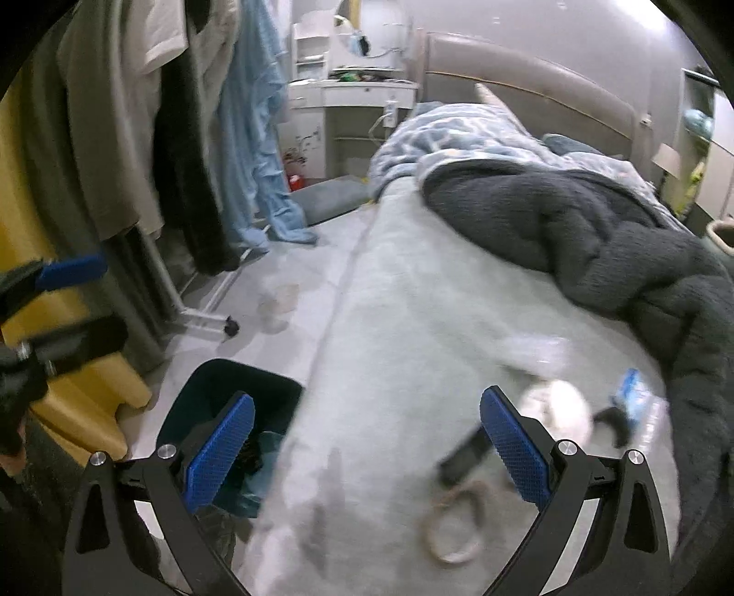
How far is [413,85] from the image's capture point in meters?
1.10

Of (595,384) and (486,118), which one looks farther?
(486,118)

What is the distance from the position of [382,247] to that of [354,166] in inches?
62.36

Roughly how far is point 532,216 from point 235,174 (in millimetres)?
962

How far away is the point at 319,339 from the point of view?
0.82m

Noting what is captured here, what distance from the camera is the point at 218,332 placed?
822 mm

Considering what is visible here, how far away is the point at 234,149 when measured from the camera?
0.80 meters

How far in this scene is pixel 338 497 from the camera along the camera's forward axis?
16.0 cm

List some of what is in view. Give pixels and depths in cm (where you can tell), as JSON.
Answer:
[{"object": "blue wrapper", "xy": [632, 394]}, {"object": "blurry tape ring", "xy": [453, 527]}, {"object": "bin", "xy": [205, 389], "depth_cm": 42.3}]

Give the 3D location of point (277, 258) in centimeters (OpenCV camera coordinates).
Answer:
(-36.6, -20.6, 110.5)

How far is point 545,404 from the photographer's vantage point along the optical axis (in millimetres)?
168

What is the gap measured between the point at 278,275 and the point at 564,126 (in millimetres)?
1778

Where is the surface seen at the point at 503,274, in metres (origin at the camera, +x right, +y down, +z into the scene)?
(0.177, -0.043, 0.332)

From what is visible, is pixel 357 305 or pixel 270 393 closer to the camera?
pixel 357 305

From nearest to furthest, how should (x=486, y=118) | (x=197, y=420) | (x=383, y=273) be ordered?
(x=383, y=273) < (x=197, y=420) < (x=486, y=118)

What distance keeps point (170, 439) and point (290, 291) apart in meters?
0.69

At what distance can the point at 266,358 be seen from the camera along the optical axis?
76.7cm

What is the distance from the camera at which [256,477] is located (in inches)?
20.00
